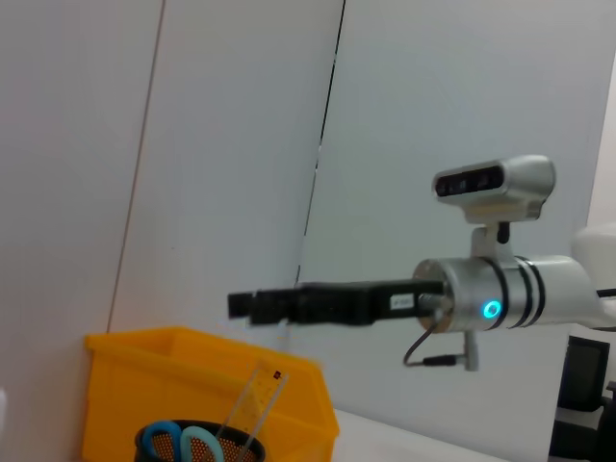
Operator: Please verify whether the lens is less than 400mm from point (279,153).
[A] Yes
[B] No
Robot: B
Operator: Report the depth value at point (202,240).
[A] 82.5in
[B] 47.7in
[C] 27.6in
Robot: C
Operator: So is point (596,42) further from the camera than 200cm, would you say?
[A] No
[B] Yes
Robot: A
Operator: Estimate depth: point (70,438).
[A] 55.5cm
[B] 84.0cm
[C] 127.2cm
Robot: A
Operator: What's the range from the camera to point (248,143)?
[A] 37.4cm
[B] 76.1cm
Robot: B
